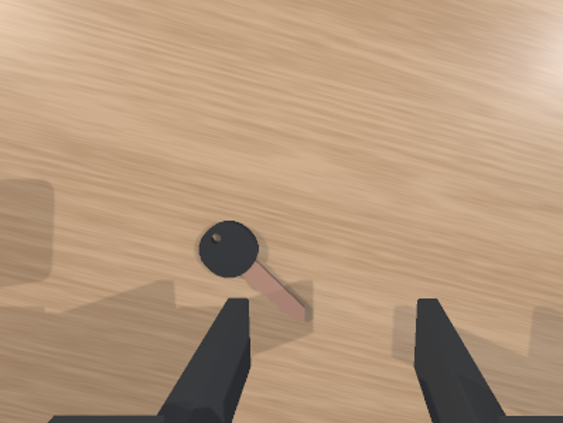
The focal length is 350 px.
Prompt: How far is the key at [245, 263] from me, looking through this camera? Use a full sentence.
Response: The key at [245, 263] lies at roughly 0.145 metres from the camera.

Prompt: How far is pixel [335, 419] from me, looking through this camera? Use a full sentence.
Response: Pixel [335, 419] lies at roughly 0.160 metres from the camera.

Prompt: How far is pixel [389, 89] from me, looking through this camera? Use a full sentence.
Response: Pixel [389, 89] lies at roughly 0.124 metres from the camera.

Prompt: How far is pixel [388, 232] from me, looking through this camera? Use a full sentence.
Response: Pixel [388, 232] lies at roughly 0.137 metres from the camera.

Prompt: How far is pixel [401, 365] from me, looking through this camera? Use a full sentence.
Response: Pixel [401, 365] lies at roughly 0.150 metres from the camera.

Prompt: How far is pixel [437, 153] from me, looking through this camera? Use a full sentence.
Response: Pixel [437, 153] lies at roughly 0.127 metres from the camera.

Prompt: closest to cam between pixel [17, 190] and pixel [102, 17]? Use a full sentence.
Response: Between pixel [102, 17] and pixel [17, 190], the nearer to the camera turns out to be pixel [102, 17].

